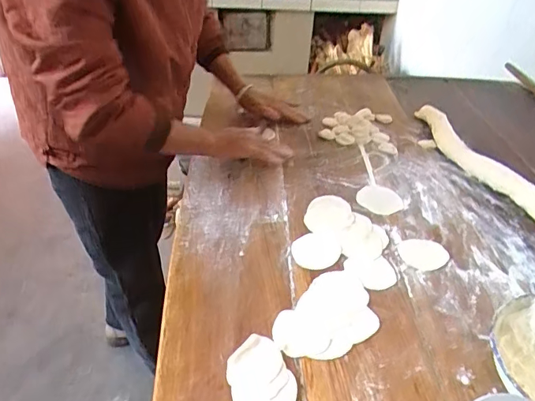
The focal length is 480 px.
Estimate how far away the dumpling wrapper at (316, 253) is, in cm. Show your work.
Endpoints: (291, 251), (341, 251)
True span: about 7.6 cm
Span in pixels = 341 - 291 = 50 px
Distance from the camera = focal length * true span / span in pixels = 480 * 7.6 / 50 = 73.0 cm
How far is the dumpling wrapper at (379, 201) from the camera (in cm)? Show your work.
Endpoints: (359, 190), (400, 210)
True span: about 8.1 cm
Span in pixels = sqrt((400 - 359)^2 + (210 - 190)^2) = 46 px
Distance from the camera = focal length * true span / span in pixels = 480 * 8.1 / 46 = 84.5 cm
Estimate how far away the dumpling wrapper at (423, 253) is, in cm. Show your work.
Endpoints: (398, 254), (450, 256)
True span: about 7.9 cm
Span in pixels = sqrt((450 - 398)^2 + (256 - 254)^2) = 52 px
Distance from the camera = focal length * true span / span in pixels = 480 * 7.9 / 52 = 72.9 cm
